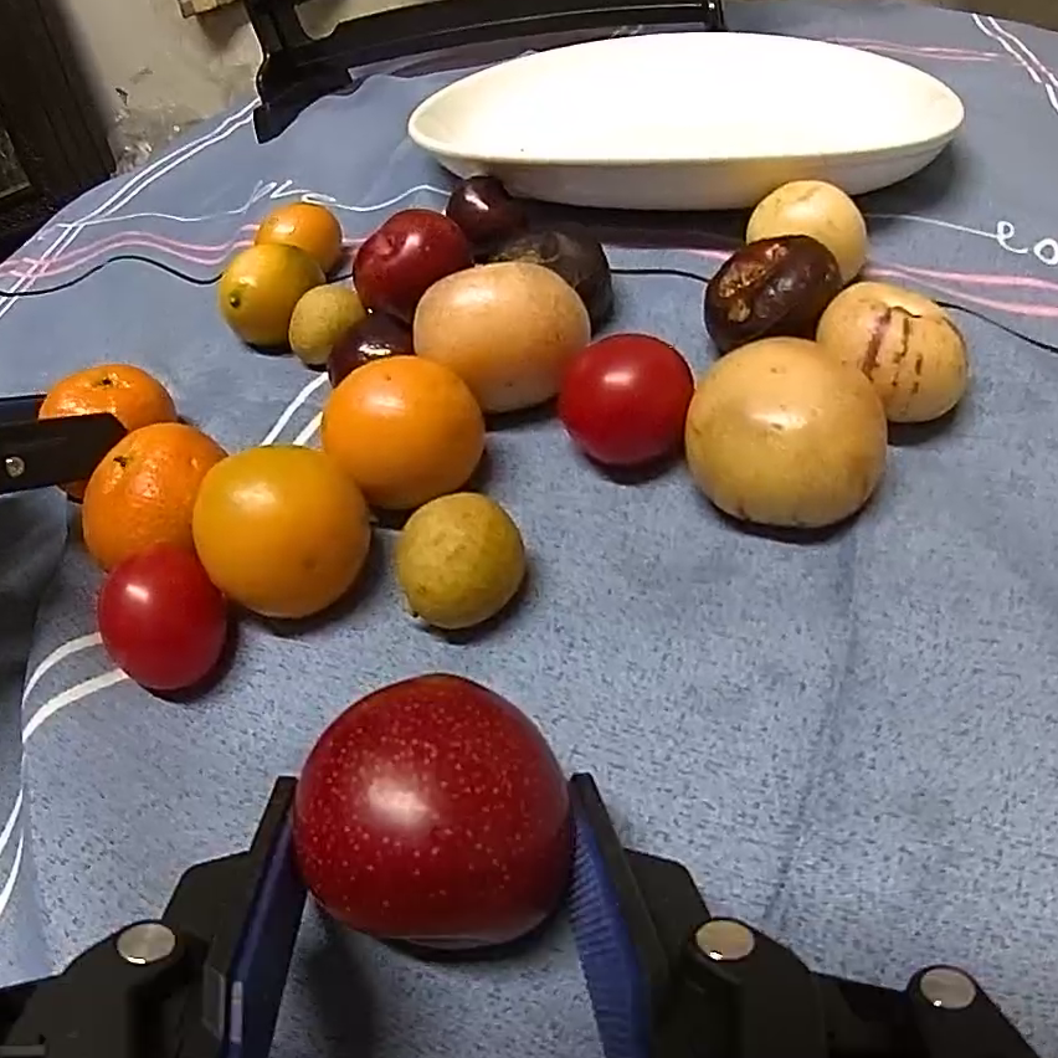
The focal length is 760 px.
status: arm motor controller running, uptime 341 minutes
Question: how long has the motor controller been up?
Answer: it's been up for 341 minutes.

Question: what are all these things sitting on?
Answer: a table with a blue-grey tablecloth

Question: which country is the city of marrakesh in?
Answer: marrakesh is in morocco.

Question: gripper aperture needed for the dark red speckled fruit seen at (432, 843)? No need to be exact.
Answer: It's about 4 cm across.

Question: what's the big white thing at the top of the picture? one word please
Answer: dish

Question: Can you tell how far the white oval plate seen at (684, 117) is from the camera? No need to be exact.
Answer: Maybe 31 cm.

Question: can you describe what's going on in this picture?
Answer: a black gripper with blue inner pads is around a dark red speckled fruit. lots of other round fruits and similar items in orange, red, yellow and brown are scattered behind it. there's an empty white oval dish at the back.

